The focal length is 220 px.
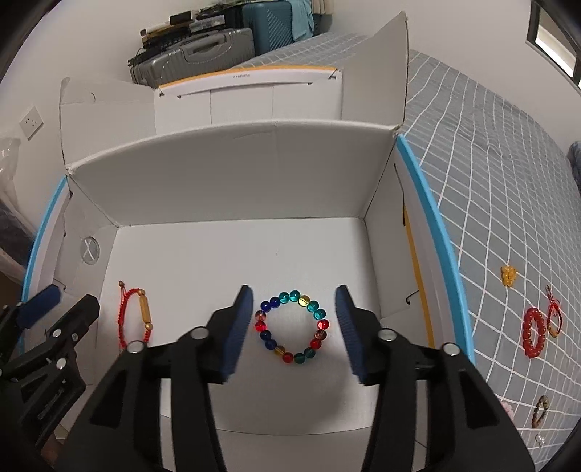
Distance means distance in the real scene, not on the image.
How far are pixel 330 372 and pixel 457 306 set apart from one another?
12.8 cm

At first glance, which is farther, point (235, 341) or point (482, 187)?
point (482, 187)

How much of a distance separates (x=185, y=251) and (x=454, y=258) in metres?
0.24

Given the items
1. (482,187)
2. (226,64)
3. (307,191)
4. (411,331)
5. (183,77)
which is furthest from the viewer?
(226,64)

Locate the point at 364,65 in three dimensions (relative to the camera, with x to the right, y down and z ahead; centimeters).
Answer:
(8.1, -20.3, 20.0)

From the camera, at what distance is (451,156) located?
1.110 ft

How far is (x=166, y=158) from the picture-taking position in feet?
0.52

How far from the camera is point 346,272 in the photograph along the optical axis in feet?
0.70

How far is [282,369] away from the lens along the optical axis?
6.66 inches

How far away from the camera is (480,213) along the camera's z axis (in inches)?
10.38

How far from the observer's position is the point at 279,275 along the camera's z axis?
0.695ft

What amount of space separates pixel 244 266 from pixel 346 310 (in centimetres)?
14.2

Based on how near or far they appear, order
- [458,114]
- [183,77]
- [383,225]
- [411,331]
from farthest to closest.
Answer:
1. [183,77]
2. [458,114]
3. [383,225]
4. [411,331]

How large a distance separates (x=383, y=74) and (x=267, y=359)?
0.28 m

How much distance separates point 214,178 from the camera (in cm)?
18.6

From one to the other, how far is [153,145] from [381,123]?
0.20 meters

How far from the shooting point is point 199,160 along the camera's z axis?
0.545ft

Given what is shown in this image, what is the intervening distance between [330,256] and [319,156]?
0.10 m

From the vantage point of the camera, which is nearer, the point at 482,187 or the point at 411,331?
the point at 411,331

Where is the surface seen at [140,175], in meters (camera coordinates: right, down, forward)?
(-0.149, -0.058, 0.170)

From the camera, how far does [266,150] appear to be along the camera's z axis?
163 mm

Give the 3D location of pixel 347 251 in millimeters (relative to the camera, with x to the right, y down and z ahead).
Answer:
(52, 14, 224)
